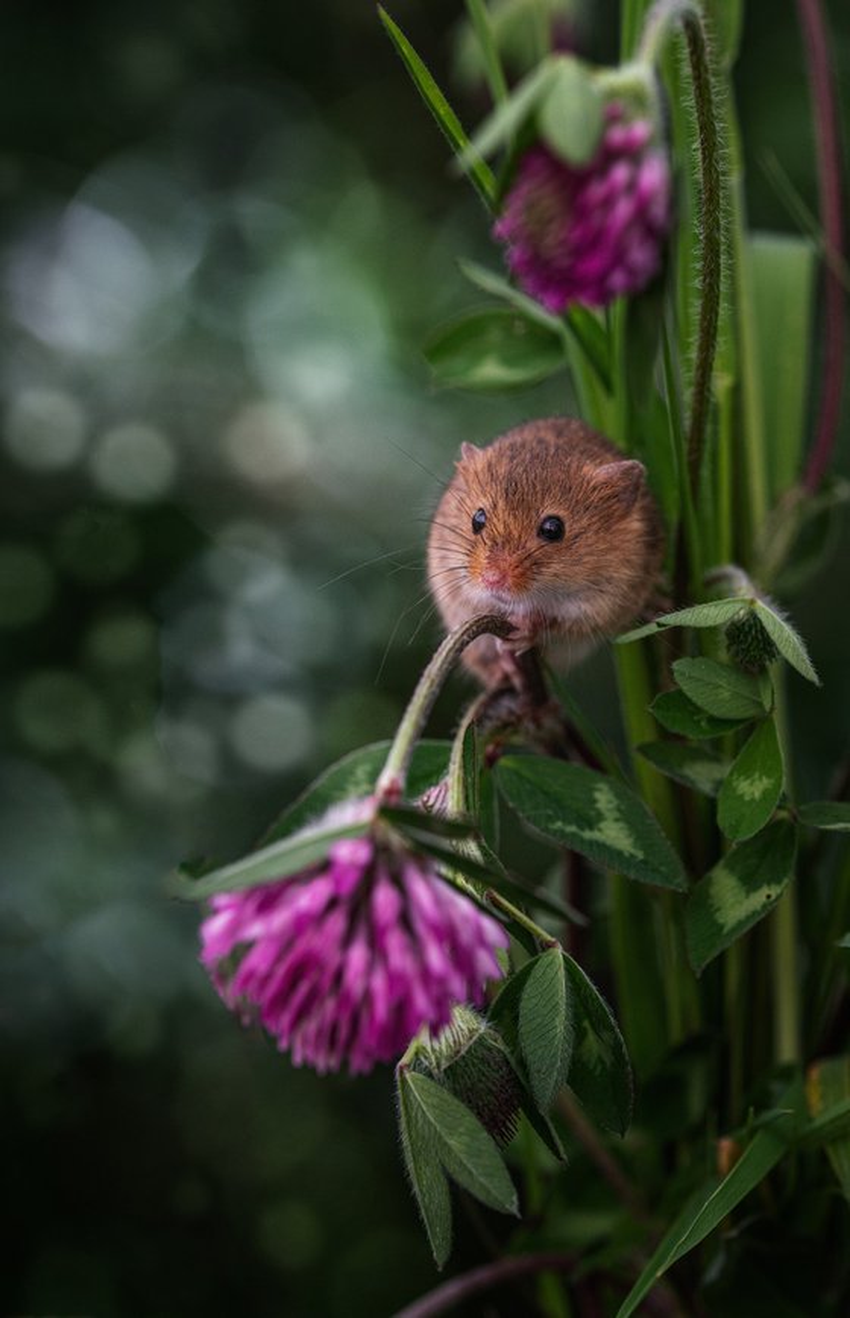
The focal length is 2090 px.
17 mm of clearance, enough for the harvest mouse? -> No
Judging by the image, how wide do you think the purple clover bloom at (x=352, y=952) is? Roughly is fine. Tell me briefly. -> Probably around 31 mm.
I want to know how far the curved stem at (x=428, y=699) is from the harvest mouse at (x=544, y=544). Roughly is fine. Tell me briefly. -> About 44 mm, straight-line.
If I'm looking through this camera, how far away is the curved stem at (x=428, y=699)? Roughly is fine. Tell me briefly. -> Close to 228 mm.
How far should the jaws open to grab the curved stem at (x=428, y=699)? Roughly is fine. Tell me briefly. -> It's about 2 mm across.
